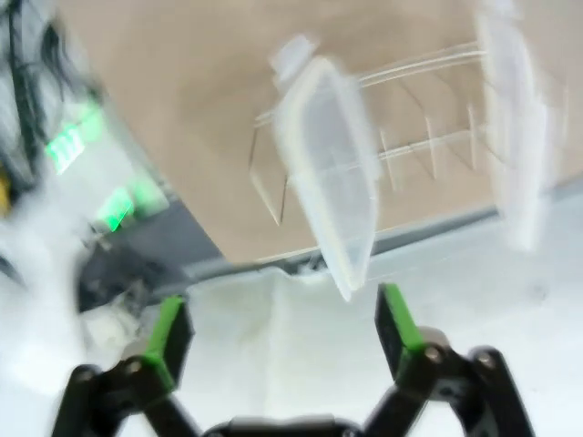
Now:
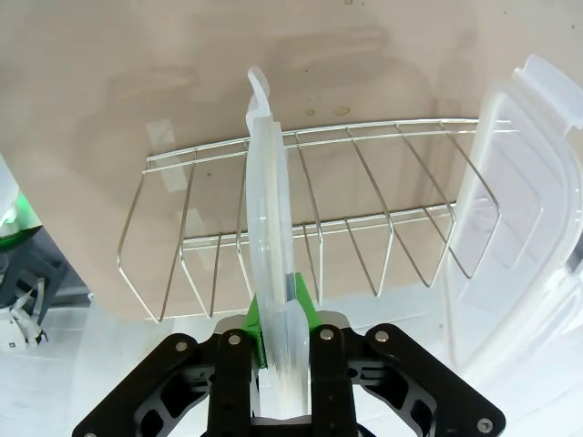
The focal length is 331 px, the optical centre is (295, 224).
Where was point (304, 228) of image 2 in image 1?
[379, 152]
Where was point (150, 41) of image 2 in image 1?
[251, 30]
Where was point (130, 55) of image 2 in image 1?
[238, 41]
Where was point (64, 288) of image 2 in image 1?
[158, 287]
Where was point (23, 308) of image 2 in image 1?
[122, 303]
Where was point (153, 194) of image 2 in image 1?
[263, 140]
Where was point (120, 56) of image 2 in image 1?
[231, 43]
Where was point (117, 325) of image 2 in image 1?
[214, 313]
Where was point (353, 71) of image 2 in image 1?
[392, 31]
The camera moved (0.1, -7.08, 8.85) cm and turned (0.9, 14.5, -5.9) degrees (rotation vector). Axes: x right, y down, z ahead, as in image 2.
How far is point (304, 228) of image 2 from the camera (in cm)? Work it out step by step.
Same point in image 1: (379, 152)
Lens distortion: small
With the camera's turn undone = (379, 152) rotated by (-0.9, -14.5, 5.9) degrees = (300, 164)
Disparity in y = 164 - 228 = -64 px
Pixels from centre = 164 - 224 = -60 px
Depth = (focal length * move down - pixels from centre * move ahead) / disparity = (331 * (-7.08) - (-60) * 8.85) / (-64) = (-2343.48 - (-531)) / (-64) = -1812.48 / (-64) = 28.3 cm
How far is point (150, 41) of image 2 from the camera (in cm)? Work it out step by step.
Same point in image 1: (251, 30)
Lens distortion: too large to triangulate
Estimated depth: about 17.4 cm
